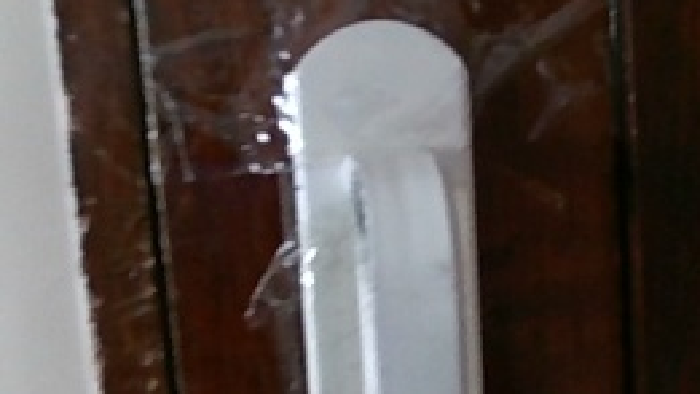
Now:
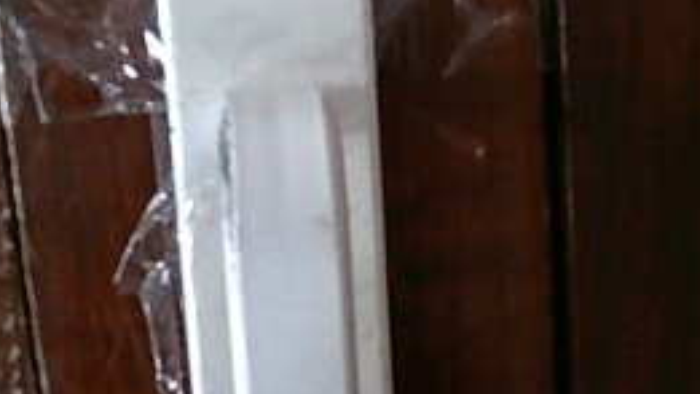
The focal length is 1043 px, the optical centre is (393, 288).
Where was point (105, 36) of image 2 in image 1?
[243, 107]
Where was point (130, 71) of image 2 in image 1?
[263, 137]
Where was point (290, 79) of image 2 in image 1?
[400, 143]
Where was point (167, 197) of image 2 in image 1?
[293, 245]
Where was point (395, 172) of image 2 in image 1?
[486, 230]
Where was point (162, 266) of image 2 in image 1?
[286, 304]
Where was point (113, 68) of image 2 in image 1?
[249, 135]
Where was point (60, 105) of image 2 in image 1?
[202, 167]
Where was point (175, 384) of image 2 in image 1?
out of view
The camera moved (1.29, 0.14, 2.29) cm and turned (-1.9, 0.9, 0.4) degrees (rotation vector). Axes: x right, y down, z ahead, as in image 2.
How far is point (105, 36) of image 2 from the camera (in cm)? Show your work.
In image 1: (243, 107)
Lens distortion: small
Without the rotation = (243, 107) rotated by (1.9, -0.9, -0.4) degrees = (224, 72)
Shift in x = 224 − 105 = 119 px
Pixels from centre = 224 − 393 = -169 px
Depth = (focal length × move right − pixels from centre × move ahead) ÷ shift = (1043 × 1.29 − (-169) × 2.29) ÷ 119 = (1345.47 − (-387.01)) ÷ 119 = 1732.48 ÷ 119 = 14.6 cm
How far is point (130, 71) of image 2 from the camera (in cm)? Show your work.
In image 1: (263, 137)
Lens distortion: small
Without the rotation = (263, 137) rotated by (1.9, -0.9, -0.4) degrees = (244, 102)
Shift in x = 244 − 130 = 114 px
Pixels from centre = 244 − 393 = -149 px
Depth = (focal length × move right − pixels from centre × move ahead) ÷ shift = (1043 × 1.29 − (-149) × 2.29) ÷ 114 = (1345.47 − (-341.21)) ÷ 114 = 1686.68 ÷ 114 = 14.8 cm
